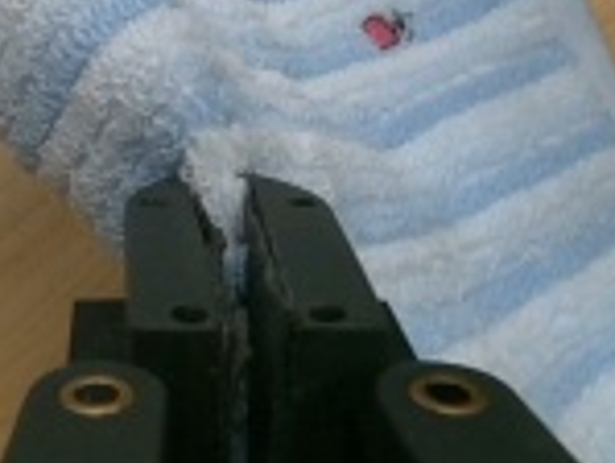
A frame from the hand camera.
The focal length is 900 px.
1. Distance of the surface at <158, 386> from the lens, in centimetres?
7.1 centimetres
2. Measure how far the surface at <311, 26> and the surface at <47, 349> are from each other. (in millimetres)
116 millimetres
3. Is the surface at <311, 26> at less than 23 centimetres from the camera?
yes
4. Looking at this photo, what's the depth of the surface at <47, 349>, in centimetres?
23.7 centimetres
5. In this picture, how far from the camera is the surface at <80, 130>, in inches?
4.7 inches
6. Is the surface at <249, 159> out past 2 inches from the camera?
yes
